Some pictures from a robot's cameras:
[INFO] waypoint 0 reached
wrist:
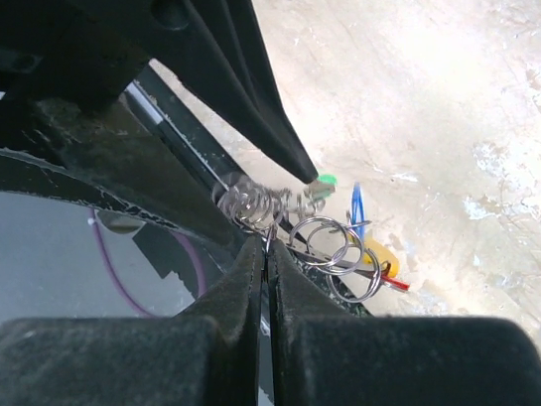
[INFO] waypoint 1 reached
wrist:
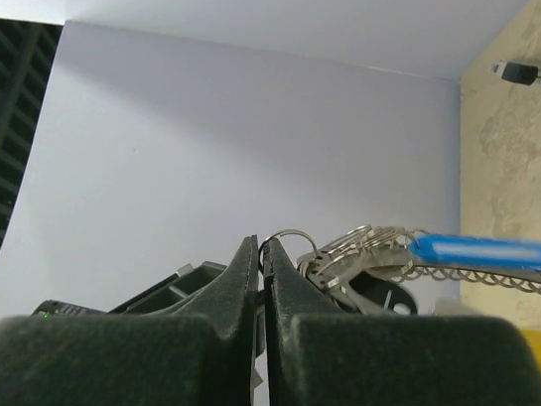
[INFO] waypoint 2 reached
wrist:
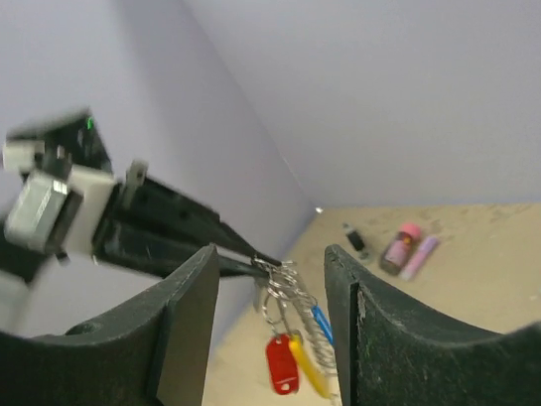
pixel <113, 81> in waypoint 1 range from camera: 85.5 centimeters
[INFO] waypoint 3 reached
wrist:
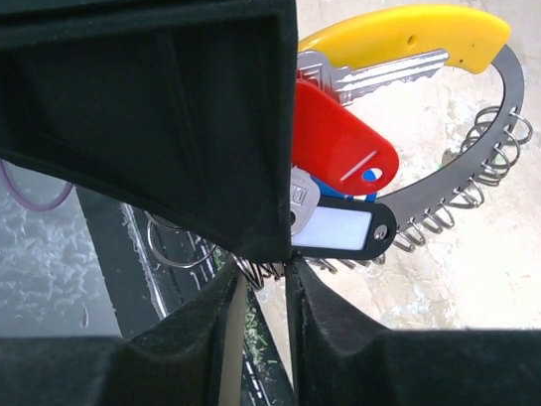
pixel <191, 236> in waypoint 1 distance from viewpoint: 79.2 centimeters
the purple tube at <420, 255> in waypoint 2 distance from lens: 80.1 centimeters
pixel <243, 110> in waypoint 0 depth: 11.7 centimeters
